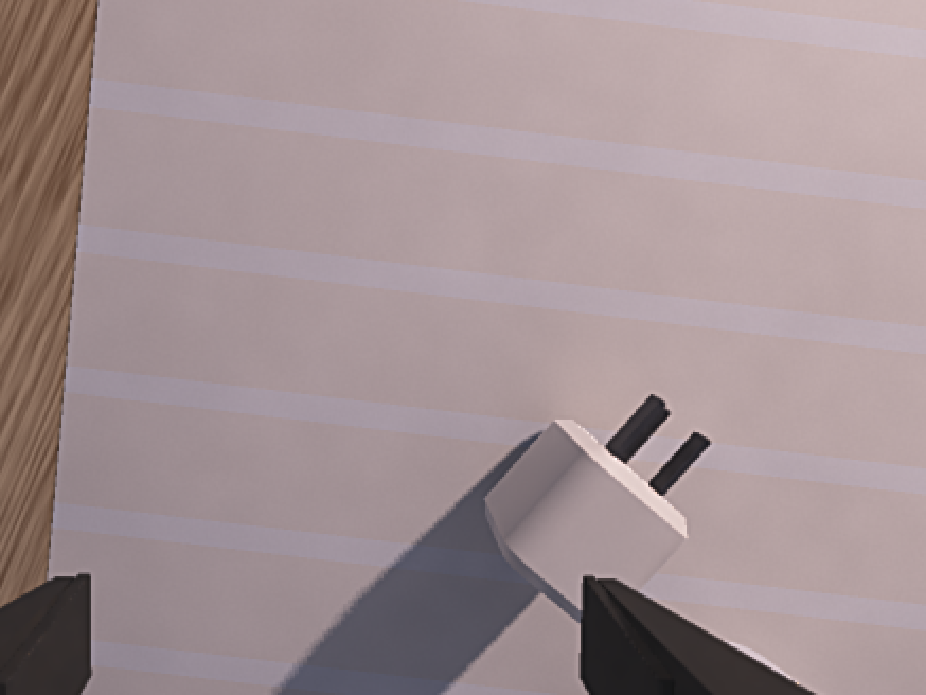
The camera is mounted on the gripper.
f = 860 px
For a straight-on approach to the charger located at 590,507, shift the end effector 2.0 in to the right and 0.4 in up.
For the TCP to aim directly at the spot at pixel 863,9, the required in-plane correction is 4.7 in to the right and 4.6 in up.
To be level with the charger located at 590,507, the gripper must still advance 1.1 in.
